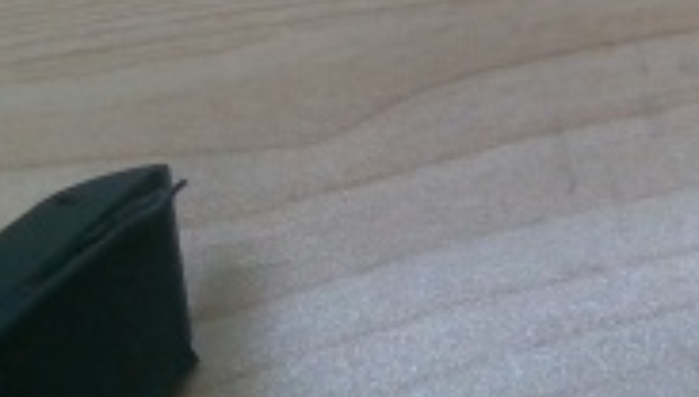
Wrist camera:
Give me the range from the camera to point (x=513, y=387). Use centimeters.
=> Depth: 9.7 centimeters.
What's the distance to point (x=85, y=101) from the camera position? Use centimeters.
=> It's about 12.2 centimeters away.
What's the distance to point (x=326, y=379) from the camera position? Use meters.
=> Looks like 0.101 meters.
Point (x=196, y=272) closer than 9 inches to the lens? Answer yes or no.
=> Yes.
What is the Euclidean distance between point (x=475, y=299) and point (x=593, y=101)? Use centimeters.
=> 3.2 centimeters
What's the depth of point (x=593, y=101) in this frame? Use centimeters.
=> I'd say 11.0 centimeters.
